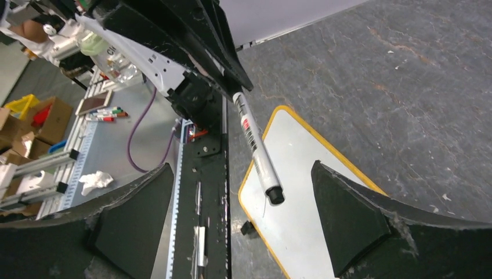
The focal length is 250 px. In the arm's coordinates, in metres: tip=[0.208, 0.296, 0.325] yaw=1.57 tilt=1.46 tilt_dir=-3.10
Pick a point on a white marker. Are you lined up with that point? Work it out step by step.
White marker: pixel (267, 174)
Spot straight below the gripper: (306, 239)
Offset right in the image ≈ 0.013 m, after correcting for the viewing angle (in raw pixels, the point is left of the landing spot)
Offset up in the image ≈ -0.002 m
Image right, in the arm's axes = (cos(yaw), sin(yaw)) = (cos(1.57), sin(1.57)) = (0.001, 1.000)
Image up, in the arm's axes = (-sin(yaw), cos(yaw)) = (-1.000, 0.001)
Move = offset right × image right + offset up × image up = 0.013 × (0.001, 1.000) + (-0.002) × (-1.000, 0.001) = (0.002, 0.013) m
Target = tip + move = (0.208, 0.296) + (0.002, 0.013) = (0.210, 0.309) m
Length of the move = √(0.002² + 0.013²) = 0.013 m
Lined up (within 0.02 m)? 0.013 < 0.02, so yes
